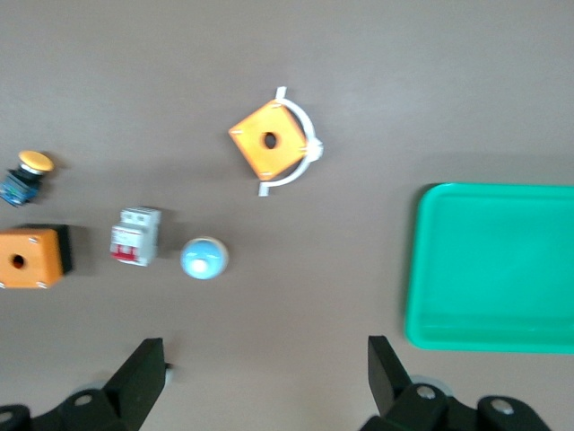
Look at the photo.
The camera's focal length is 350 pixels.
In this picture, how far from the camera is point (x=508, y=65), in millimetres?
Around 471 mm.
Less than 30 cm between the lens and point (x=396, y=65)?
No.
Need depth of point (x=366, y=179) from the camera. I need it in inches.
Around 20 in.
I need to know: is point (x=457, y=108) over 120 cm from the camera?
No.
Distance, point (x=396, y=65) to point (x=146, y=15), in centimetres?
Around 35 cm.
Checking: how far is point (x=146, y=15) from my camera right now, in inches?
Around 18 in.
